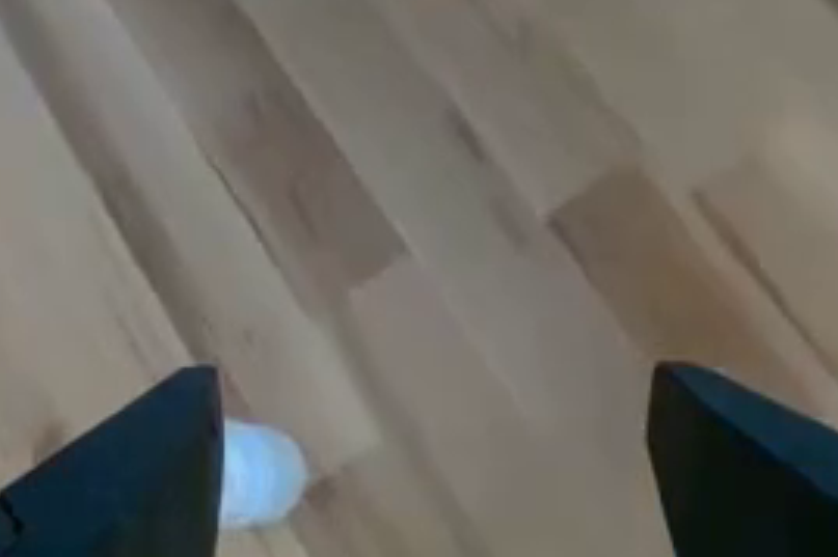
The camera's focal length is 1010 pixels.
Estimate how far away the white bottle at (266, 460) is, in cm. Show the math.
Physical size ≈ 3.3 cm
Edge pixels: (266, 424), (266, 524)
Apparent size = 524 - 424 = 100 px
Depth = focal length × physical size / apparent size = 1010 × 3.3 / 100 = 33.3 cm
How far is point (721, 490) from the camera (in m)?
0.09
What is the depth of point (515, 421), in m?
0.34
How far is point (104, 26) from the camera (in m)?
0.41
